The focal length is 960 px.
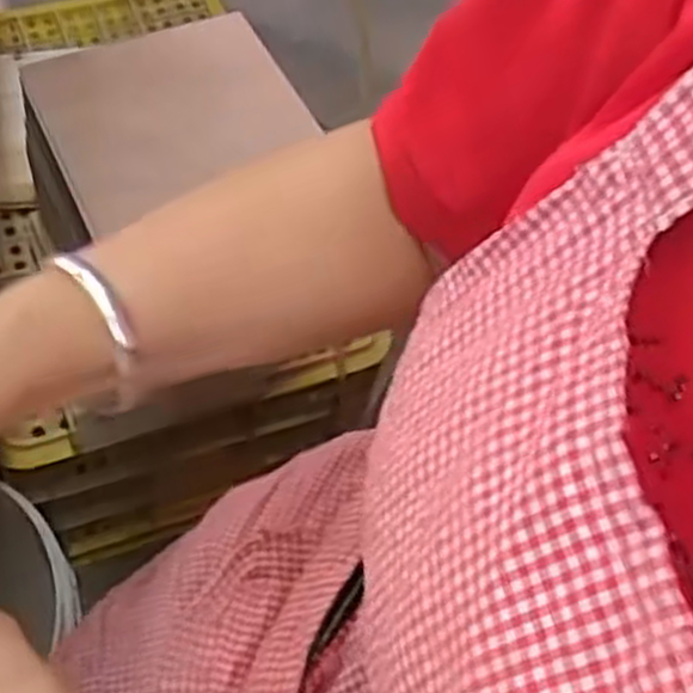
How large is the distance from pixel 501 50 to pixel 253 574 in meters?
0.28

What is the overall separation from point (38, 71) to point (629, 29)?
19.17 inches

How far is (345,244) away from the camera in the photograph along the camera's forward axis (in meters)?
0.37

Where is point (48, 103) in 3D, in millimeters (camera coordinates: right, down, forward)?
(-205, -167, 624)

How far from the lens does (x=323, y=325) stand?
38.1 cm

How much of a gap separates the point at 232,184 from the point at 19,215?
63.1cm

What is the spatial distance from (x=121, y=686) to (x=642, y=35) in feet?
1.21

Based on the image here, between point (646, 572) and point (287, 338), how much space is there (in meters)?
0.21

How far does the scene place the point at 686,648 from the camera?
0.570 feet

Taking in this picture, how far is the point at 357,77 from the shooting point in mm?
1508

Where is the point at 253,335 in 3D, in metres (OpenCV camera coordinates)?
(-0.036, -0.005, 0.365)

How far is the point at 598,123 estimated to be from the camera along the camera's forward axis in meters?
0.28

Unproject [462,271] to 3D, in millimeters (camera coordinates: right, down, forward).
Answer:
(33, -23, 294)

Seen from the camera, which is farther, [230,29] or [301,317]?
[230,29]

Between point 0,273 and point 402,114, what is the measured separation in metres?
0.66

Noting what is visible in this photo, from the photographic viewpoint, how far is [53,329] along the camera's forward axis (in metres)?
0.31

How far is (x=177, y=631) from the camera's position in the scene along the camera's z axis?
467mm

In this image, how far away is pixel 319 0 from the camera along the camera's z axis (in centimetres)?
154.2

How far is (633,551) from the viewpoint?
18.8 centimetres
